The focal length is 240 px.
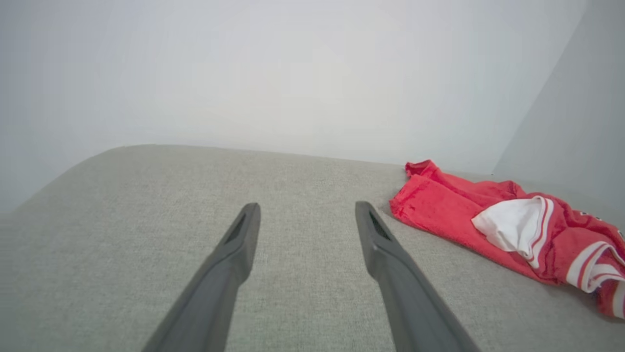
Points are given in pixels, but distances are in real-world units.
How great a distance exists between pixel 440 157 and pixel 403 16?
1.271ft

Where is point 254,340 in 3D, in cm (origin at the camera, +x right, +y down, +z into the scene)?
(-4.2, 12.8, 17.8)

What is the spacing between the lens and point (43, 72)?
0.490 m

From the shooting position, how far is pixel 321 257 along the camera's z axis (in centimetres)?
24.3

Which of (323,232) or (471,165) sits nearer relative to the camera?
(323,232)

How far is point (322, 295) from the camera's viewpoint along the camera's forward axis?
0.694 feet

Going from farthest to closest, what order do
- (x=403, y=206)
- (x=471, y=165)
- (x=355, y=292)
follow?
(x=471, y=165), (x=403, y=206), (x=355, y=292)

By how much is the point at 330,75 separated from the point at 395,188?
1.024 feet

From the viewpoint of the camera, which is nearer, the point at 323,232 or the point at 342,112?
the point at 323,232

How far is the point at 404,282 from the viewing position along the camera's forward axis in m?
0.067

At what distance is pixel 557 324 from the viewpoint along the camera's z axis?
214 mm

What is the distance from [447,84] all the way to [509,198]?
325 millimetres

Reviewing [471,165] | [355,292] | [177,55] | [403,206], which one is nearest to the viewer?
[355,292]

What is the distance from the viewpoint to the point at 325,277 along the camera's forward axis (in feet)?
0.740

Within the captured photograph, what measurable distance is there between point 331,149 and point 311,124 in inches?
3.48

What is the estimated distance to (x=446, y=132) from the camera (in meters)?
0.650

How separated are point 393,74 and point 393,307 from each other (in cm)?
58.4

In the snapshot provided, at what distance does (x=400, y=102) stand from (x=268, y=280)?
0.532 metres

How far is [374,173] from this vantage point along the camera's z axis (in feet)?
1.378

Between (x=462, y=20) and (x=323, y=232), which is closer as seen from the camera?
(x=323, y=232)

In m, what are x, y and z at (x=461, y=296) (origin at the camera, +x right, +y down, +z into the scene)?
(0.145, 0.122, 0.227)

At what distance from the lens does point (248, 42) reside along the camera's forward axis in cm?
50.2

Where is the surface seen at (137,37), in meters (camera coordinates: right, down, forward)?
(-0.354, -0.271, 0.480)
